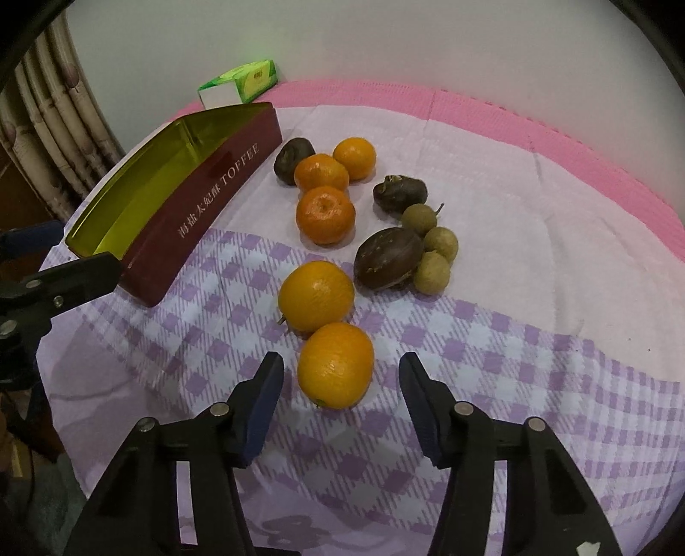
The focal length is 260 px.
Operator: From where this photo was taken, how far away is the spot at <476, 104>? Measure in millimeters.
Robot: Around 289 mm.
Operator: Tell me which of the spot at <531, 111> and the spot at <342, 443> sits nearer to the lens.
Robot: The spot at <342, 443>, I think.
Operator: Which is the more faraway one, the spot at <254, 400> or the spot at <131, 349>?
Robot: That's the spot at <131, 349>.
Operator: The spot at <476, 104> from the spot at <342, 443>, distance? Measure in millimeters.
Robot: Somewhere around 452 mm.
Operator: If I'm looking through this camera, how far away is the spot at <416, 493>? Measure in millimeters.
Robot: Roughly 95 mm from the viewpoint.
